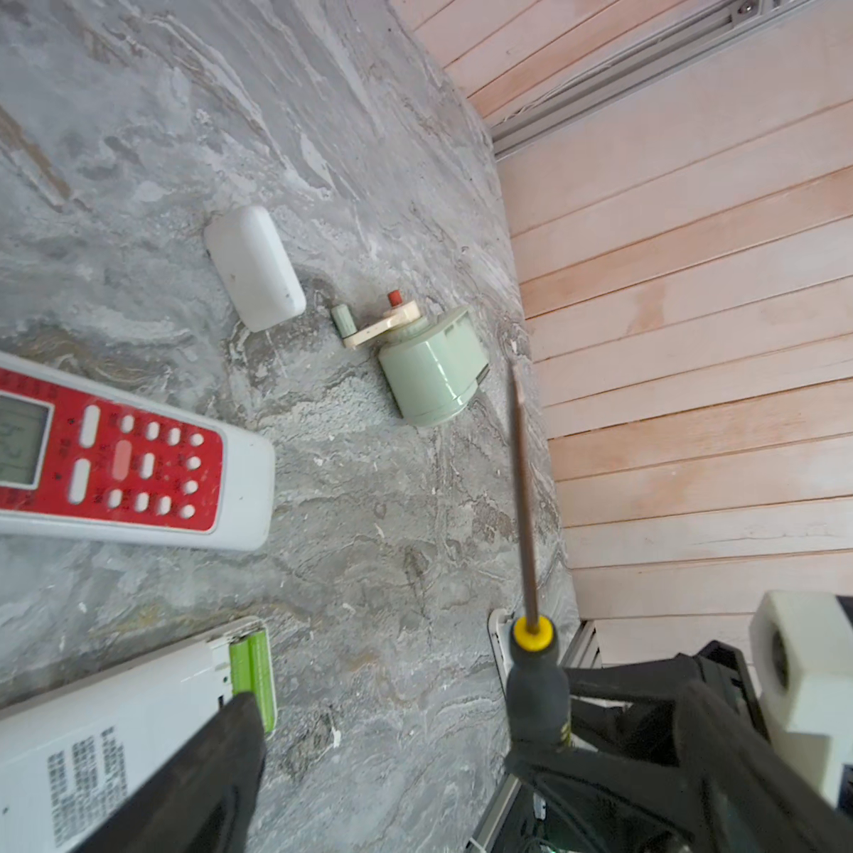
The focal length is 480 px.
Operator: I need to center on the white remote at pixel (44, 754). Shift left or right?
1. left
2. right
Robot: 1
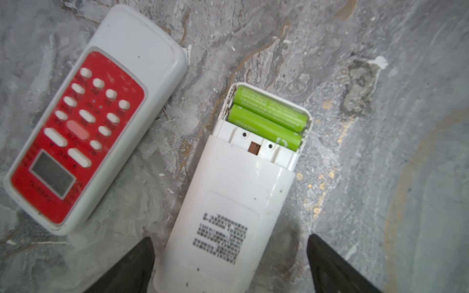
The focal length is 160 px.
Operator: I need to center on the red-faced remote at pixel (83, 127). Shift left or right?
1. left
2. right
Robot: 1
